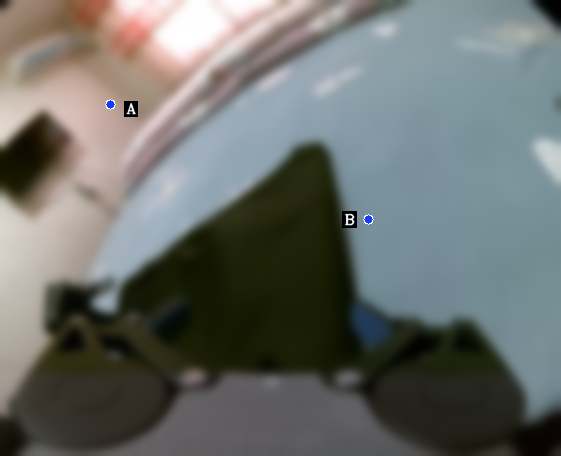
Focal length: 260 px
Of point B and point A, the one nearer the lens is point B.
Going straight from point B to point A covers 2.734 metres.
